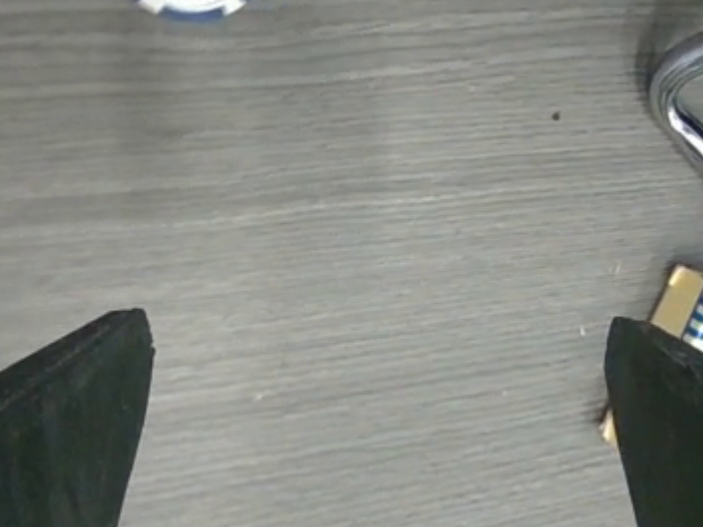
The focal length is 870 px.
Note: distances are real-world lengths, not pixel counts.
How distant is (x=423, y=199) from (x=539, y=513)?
0.129 metres

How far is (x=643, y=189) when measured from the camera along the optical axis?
0.896 feet

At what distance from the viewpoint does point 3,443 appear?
9.6 centimetres

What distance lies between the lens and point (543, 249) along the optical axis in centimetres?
27.0

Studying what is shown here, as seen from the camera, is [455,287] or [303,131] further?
[455,287]

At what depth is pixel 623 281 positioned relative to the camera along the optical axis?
28.4cm

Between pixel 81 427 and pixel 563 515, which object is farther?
pixel 563 515

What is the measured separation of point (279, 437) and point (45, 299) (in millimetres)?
81

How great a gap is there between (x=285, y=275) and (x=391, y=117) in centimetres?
5.4

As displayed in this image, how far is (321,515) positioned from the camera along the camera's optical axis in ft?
0.922

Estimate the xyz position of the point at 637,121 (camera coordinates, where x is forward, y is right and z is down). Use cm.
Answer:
(26.4, 8.9, -4.4)

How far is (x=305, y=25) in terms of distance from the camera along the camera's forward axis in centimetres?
22.5

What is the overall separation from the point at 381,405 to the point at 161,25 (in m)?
0.132

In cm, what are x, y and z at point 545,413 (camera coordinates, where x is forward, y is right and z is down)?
(29.3, 6.6, 5.1)

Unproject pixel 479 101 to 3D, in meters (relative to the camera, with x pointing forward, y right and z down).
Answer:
(0.247, 0.037, -0.047)

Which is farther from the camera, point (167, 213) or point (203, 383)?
point (203, 383)

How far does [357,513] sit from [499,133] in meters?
0.131

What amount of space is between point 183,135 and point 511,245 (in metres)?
0.105

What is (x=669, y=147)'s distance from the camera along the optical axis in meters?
0.271

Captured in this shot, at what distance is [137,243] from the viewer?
0.765ft

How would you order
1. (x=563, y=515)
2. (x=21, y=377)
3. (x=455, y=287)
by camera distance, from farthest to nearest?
(x=563, y=515)
(x=455, y=287)
(x=21, y=377)

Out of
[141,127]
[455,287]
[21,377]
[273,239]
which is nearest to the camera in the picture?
[21,377]

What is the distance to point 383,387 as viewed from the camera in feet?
0.889
